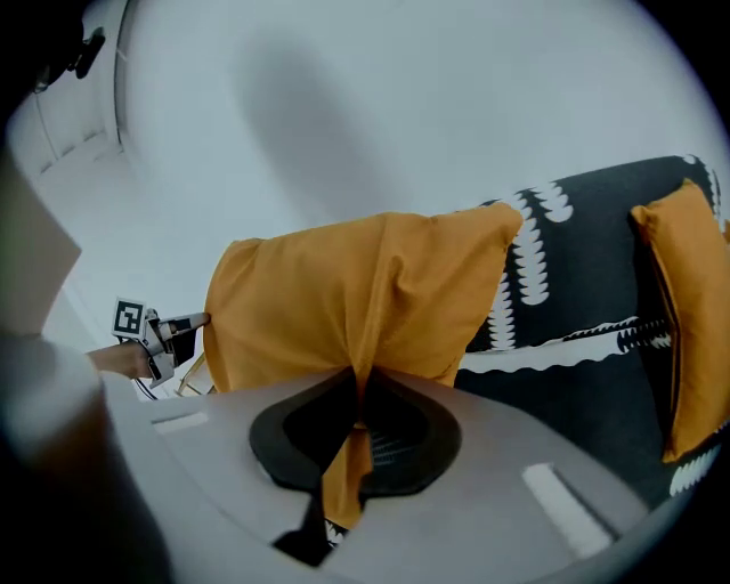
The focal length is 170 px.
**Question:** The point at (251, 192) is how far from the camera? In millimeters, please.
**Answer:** 451 millimeters

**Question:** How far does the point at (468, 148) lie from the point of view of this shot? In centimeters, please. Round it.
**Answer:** 21 centimeters

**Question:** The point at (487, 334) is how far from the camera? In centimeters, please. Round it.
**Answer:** 32 centimeters

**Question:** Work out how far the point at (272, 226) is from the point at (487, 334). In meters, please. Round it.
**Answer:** 0.69 meters

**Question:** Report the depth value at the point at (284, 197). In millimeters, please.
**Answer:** 428 millimeters

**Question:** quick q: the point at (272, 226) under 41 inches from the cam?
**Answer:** Yes

